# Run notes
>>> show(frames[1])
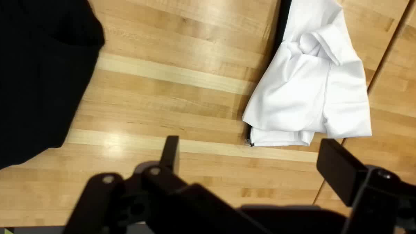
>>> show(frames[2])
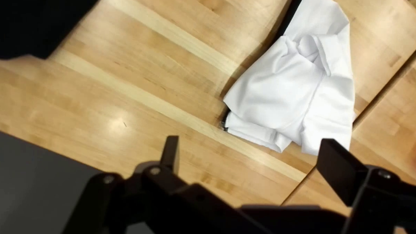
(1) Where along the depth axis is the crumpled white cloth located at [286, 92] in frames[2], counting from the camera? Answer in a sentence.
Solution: From where the picture was taken, the crumpled white cloth located at [286, 92] in frames[2] is about 47.3 centimetres away.
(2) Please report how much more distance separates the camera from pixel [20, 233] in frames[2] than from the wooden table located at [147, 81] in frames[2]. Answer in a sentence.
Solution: Pixel [20, 233] in frames[2] is farther from the camera than the wooden table located at [147, 81] in frames[2] by 132.4 centimetres.
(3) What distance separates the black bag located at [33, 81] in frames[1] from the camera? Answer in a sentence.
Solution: From the lens, the black bag located at [33, 81] in frames[1] is about 31.9 centimetres away.
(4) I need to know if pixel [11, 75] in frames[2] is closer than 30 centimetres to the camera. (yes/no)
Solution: no
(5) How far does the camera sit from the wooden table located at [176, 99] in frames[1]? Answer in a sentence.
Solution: The camera is separated from the wooden table located at [176, 99] in frames[1] by 44.0 centimetres.
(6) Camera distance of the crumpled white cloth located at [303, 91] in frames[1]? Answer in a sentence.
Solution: The camera's distance to the crumpled white cloth located at [303, 91] in frames[1] comes out to 46.9 centimetres.
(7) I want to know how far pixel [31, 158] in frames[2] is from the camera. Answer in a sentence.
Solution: Looking through the camera, pixel [31, 158] in frames[2] is about 157.1 centimetres away.
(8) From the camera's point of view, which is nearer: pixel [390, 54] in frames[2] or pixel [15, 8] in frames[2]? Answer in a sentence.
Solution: When pixel [390, 54] in frames[2] and pixel [15, 8] in frames[2] are compared by distance to the camera, the closer is pixel [15, 8] in frames[2].
